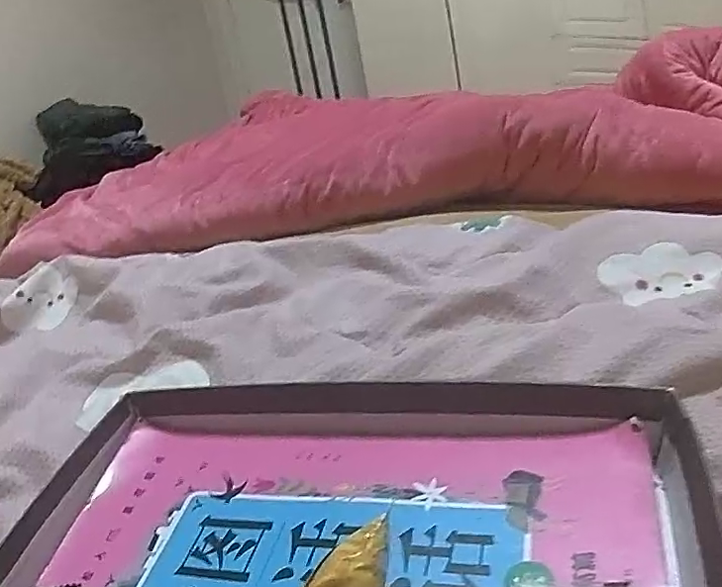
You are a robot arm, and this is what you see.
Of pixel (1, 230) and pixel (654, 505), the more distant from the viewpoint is pixel (1, 230).
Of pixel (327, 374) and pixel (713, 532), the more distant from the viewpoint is pixel (327, 374).
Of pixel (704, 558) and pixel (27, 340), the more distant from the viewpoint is pixel (27, 340).
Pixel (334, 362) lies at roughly 376 mm from the camera.
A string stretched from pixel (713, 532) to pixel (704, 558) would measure 11 mm.
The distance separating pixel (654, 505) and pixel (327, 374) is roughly 205 mm.
